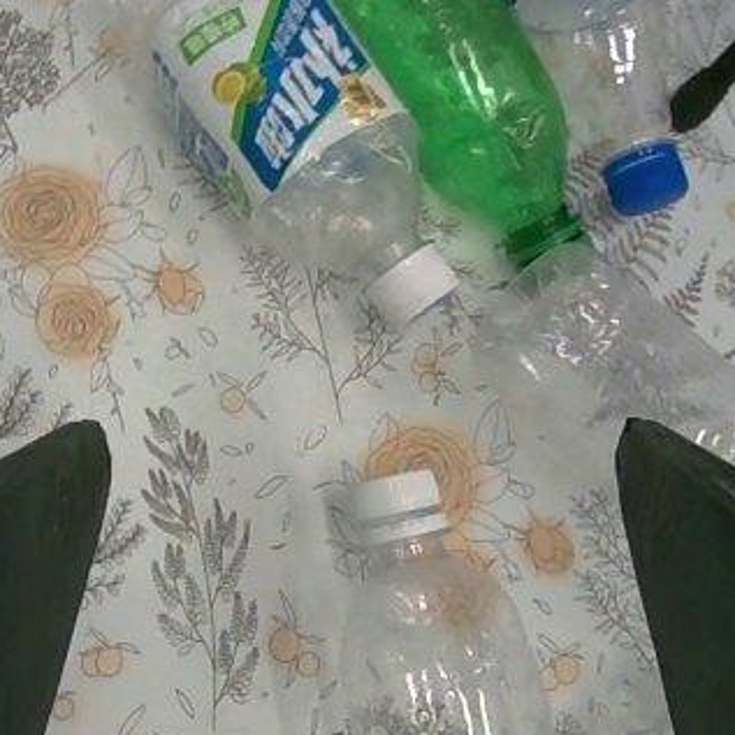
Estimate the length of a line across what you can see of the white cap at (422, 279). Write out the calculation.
Real size ≈ 2.8 cm
Edge pixels: (380, 310), (446, 262)
Apparent size = √((446 - 380)² + (310 - 262)²) = 82 px
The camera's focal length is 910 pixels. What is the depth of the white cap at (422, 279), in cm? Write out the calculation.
Distance from the camera = focal length · real size / apparent size = 910 · 2.8 / 82 = 31.1 cm
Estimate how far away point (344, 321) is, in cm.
35.3
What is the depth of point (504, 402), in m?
0.359
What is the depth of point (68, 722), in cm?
30.1
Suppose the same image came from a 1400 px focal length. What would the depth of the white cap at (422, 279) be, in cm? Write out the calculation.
Distance from the camera = focal length · real size / apparent size = 1400 · 2.8 / 82 = 47.8 cm
